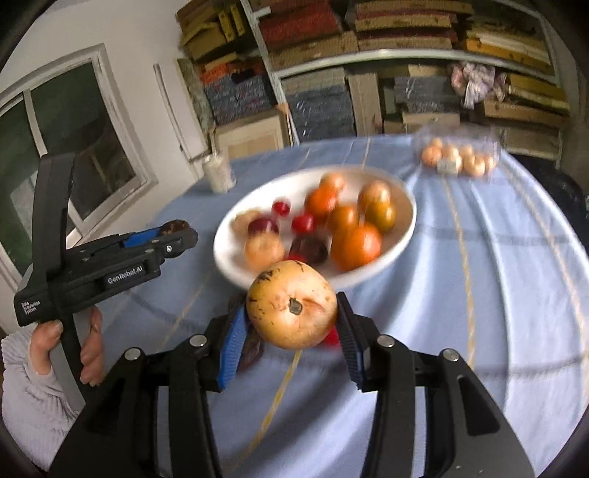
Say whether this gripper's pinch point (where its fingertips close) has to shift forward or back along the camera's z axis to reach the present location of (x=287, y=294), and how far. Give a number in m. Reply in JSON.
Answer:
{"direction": "back", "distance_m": 0.026}

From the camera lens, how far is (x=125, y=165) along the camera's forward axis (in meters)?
1.142

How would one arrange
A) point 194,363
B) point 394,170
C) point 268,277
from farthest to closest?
1. point 394,170
2. point 268,277
3. point 194,363

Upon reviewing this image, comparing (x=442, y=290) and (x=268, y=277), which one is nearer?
(x=268, y=277)

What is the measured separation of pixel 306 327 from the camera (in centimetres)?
9.8

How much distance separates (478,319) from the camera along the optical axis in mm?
142

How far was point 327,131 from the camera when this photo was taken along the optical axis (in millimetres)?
1309

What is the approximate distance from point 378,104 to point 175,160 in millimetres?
1390

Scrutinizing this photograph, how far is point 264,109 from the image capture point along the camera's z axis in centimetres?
135.9

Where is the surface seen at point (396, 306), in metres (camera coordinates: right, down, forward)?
(0.096, 0.058, 0.185)

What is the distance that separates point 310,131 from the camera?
134.7 centimetres

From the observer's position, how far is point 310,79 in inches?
43.74

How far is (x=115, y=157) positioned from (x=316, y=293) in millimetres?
1609

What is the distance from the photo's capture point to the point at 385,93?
1070 millimetres

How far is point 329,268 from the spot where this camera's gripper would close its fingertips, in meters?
0.114

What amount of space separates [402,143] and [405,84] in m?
0.838

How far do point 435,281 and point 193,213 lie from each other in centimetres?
48.6

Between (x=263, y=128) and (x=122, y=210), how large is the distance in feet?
3.435

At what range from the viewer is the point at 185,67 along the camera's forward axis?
3.945 ft

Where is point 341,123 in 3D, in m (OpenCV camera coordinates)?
(0.315, -0.735, 1.238)

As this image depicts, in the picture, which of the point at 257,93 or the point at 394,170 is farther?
the point at 257,93

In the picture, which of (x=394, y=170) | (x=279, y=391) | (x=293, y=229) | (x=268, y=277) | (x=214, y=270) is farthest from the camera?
(x=394, y=170)

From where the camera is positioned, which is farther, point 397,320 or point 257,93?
point 257,93

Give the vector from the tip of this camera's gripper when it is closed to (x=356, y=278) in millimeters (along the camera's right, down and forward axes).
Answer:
(54, -6, 53)

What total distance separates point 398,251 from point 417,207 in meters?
0.138

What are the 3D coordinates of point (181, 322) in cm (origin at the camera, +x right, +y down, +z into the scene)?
(-13.5, 10.0, 24.5)

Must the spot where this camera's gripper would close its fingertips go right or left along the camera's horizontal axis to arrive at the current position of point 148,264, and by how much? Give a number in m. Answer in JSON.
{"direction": "left", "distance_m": 0.095}
